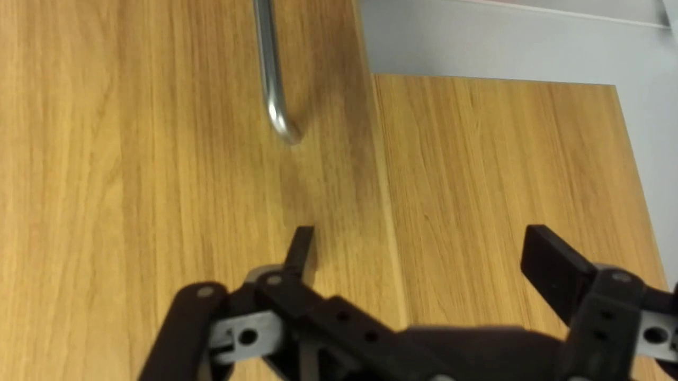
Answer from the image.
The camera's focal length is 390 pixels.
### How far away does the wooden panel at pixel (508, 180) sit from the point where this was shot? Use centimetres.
45.8 cm

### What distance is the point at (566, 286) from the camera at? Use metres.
0.130 m

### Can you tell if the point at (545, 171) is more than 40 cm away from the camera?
yes

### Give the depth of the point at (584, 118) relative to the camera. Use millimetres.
524 mm

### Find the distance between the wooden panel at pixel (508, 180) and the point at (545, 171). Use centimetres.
6.1 cm

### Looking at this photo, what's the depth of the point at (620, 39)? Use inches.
45.6 in

